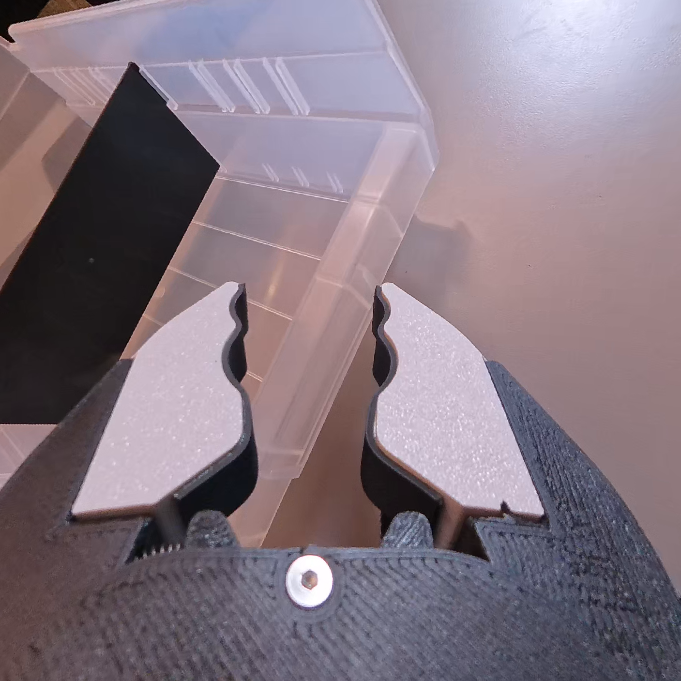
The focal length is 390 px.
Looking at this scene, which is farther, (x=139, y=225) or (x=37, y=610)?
(x=139, y=225)

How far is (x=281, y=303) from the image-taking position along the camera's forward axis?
20.2 cm

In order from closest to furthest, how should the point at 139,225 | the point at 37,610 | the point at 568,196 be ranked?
the point at 37,610 → the point at 568,196 → the point at 139,225

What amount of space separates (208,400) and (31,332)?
0.16 metres

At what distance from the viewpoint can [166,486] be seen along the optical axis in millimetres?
65

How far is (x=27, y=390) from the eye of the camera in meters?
0.19

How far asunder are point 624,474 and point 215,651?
0.14m

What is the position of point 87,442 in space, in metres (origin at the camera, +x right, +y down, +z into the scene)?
(-0.047, 0.018, 0.070)

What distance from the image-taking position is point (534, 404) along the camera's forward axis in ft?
0.28

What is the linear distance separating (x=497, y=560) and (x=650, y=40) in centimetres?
21.9

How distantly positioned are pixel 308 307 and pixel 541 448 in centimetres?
8.6

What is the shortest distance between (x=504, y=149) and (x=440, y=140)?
0.104ft

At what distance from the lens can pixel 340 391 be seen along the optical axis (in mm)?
179

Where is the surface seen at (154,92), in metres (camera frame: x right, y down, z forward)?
(-0.099, -0.131, 0.188)

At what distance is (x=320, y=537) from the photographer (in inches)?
6.55

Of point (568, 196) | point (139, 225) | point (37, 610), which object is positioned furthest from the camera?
point (139, 225)

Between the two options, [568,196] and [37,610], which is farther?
[568,196]

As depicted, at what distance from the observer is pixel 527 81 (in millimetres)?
183

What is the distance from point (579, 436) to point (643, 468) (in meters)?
0.02

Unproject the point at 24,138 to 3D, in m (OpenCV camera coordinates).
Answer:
(-0.225, -0.144, 0.249)

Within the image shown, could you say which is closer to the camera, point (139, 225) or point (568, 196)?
point (568, 196)

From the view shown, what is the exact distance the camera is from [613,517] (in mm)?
67

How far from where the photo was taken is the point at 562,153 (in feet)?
0.55
